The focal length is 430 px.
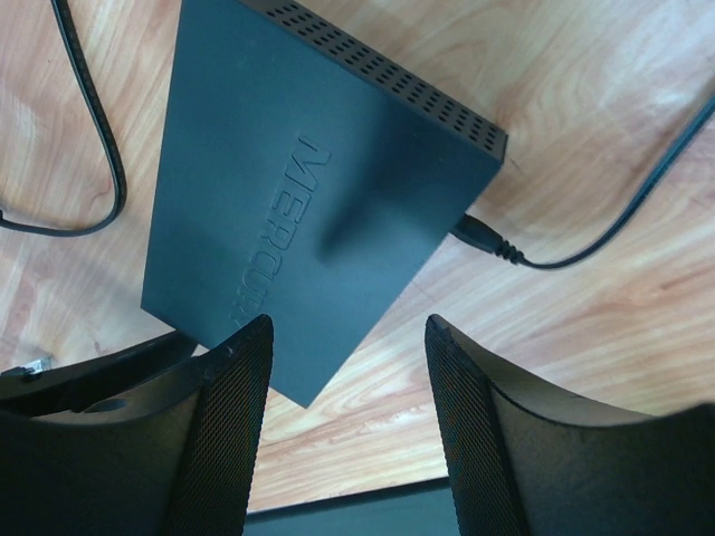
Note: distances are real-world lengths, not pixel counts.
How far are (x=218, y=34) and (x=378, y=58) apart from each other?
0.045 metres

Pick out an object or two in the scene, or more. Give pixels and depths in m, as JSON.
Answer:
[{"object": "black barrel plug", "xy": [480, 235], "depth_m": 0.146}]

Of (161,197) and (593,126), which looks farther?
(161,197)

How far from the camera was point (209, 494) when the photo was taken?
0.084 m

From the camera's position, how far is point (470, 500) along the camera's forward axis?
96 mm

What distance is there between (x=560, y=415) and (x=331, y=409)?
20.8 cm

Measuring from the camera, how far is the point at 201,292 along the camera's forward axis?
0.621ft

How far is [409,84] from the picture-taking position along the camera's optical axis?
0.122 m

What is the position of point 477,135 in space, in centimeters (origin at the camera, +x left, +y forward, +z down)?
(-3.4, 11.8, -3.6)

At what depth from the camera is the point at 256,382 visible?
0.123 m

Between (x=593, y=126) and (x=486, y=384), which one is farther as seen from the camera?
(x=593, y=126)

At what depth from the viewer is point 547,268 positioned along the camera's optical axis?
156 millimetres

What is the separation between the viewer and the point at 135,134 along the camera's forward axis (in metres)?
0.183

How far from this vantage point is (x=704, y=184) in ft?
0.406

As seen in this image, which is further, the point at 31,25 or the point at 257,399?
the point at 31,25

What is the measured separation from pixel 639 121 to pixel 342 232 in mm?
92

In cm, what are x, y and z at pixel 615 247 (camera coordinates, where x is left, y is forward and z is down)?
(-8.8, 14.3, -0.6)

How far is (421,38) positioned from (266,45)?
0.151 ft
